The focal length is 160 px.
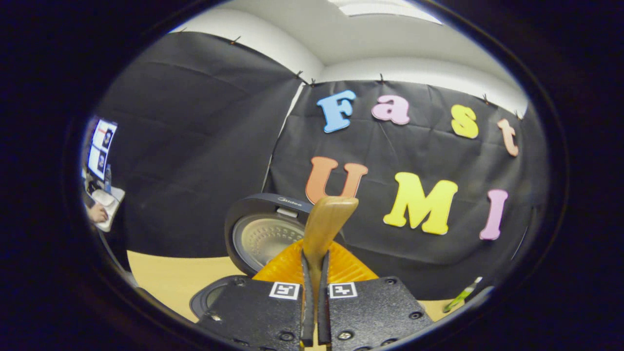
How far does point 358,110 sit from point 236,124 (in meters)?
0.72

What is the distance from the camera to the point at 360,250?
0.65 m

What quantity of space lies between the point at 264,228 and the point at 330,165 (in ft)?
2.22

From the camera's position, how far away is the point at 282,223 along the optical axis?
0.605 ft

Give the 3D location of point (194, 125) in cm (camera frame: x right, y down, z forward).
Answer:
(-58.9, -30.7, 57.9)

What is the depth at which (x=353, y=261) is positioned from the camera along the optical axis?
96 mm

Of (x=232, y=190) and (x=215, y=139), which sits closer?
(x=215, y=139)

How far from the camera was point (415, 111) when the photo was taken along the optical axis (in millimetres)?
669

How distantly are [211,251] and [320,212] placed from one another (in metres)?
0.97

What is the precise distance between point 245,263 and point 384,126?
35.44 inches

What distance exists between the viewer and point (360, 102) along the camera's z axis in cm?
83.5

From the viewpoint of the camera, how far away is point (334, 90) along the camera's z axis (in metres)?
0.93

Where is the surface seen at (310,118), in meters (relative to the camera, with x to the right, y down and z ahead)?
(-0.004, -0.449, 0.952)

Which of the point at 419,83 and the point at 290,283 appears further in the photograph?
the point at 419,83

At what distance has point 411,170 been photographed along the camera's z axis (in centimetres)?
66.7

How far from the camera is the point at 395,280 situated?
0.198 feet

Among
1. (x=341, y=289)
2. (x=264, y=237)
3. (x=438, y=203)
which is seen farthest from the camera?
(x=438, y=203)

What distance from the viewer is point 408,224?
1.975 feet

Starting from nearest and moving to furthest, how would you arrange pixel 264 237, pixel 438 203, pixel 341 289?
pixel 341 289
pixel 264 237
pixel 438 203

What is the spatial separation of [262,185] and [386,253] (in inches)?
32.01

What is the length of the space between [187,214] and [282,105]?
962 mm

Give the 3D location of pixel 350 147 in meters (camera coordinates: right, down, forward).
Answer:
(0.212, -0.192, 0.822)

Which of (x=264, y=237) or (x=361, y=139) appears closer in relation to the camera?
(x=264, y=237)
